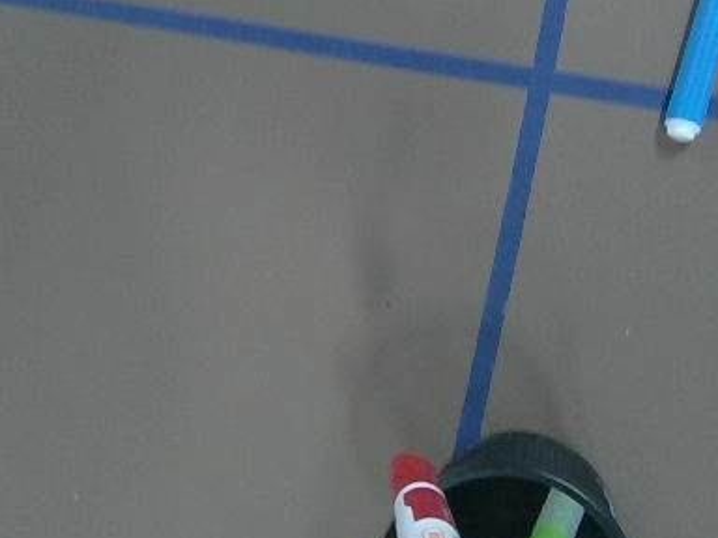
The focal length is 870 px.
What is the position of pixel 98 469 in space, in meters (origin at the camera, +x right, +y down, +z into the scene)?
(-0.127, 0.098, 0.436)

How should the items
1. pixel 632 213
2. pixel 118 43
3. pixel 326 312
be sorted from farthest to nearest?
pixel 118 43 > pixel 326 312 > pixel 632 213

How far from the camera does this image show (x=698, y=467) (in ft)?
1.209

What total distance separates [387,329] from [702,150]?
161 millimetres

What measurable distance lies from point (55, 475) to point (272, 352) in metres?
0.128

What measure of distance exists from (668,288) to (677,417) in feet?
0.183

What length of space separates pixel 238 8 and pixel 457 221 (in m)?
0.151

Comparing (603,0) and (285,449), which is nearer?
(603,0)

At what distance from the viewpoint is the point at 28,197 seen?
1.474 ft

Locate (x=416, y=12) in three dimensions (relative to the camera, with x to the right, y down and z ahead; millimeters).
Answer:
(27, -121, 404)

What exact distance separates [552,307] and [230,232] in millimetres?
157

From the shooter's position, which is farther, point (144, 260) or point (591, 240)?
point (144, 260)

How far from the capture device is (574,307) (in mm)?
383

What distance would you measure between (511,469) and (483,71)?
0.607ft

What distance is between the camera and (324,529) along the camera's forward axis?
407 mm

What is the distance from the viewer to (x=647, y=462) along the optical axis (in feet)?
1.226

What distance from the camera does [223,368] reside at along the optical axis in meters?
0.422

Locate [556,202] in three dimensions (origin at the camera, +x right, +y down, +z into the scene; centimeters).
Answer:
(8.9, -3.0, 38.6)

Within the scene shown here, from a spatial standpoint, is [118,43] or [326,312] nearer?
[326,312]

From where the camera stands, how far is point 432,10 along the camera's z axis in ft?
1.318

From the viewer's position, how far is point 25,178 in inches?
17.72

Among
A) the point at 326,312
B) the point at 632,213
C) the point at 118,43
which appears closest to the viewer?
the point at 632,213

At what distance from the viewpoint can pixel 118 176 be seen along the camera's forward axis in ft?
1.435
